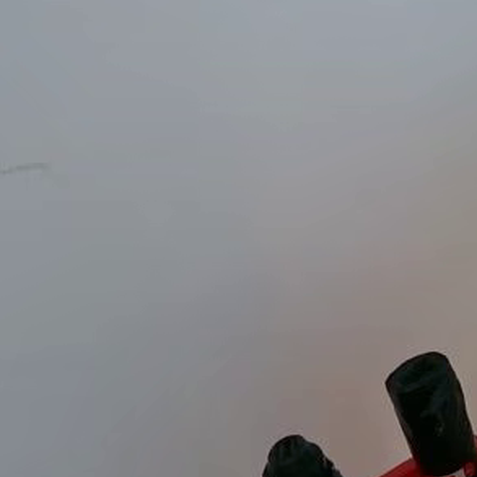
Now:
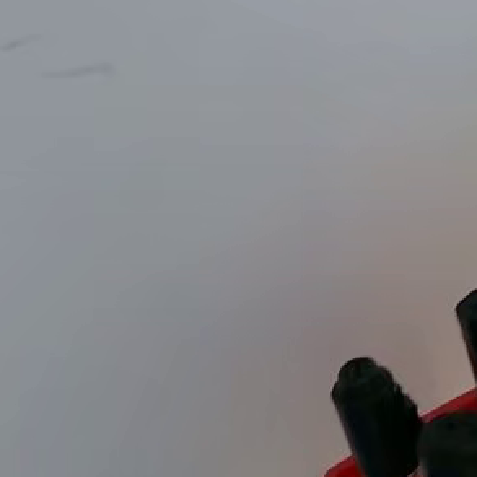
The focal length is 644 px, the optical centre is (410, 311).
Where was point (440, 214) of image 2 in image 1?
[379, 283]
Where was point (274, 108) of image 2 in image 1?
[208, 192]
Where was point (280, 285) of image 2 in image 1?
[222, 362]
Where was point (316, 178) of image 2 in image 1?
[253, 256]
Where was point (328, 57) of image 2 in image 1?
[259, 142]
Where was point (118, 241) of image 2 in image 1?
[55, 329]
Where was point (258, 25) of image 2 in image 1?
[189, 116]
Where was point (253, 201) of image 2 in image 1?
[191, 281]
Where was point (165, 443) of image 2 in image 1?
out of view
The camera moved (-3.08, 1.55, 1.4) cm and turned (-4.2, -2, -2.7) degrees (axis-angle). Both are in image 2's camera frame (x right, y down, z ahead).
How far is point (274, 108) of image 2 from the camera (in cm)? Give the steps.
Match in image 1: (208, 192)
Lens distortion: small
Without the rotation = (208, 192) rotated by (4.2, 2, 2.7) degrees = (236, 135)
Parallax in x = 236 - 274 = -38 px
Pixels from centre = 236 - 410 = -174 px
Depth = (focal length * move right - pixels from centre * move ahead) / parallax = (644 * (-3.08) - (-174) * 1.4) / (-38) = (-1983.52 - (-243.6)) / (-38) = -1739.92 / (-38) = 45.8 cm
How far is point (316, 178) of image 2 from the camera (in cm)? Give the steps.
Match in image 1: (253, 256)
Lens distortion: small
Without the rotation = (253, 256) rotated by (4.2, 2, 2.7) degrees = (279, 202)
Parallax in x = 279 - 316 = -37 px
Pixels from centre = 279 - 410 = -131 px
Depth = (focal length * move right - pixels from centre * move ahead) / parallax = (644 * (-3.08) - (-131) * 1.4) / (-37) = (-1983.52 - (-183.4)) / (-37) = -1800.12 / (-37) = 48.7 cm
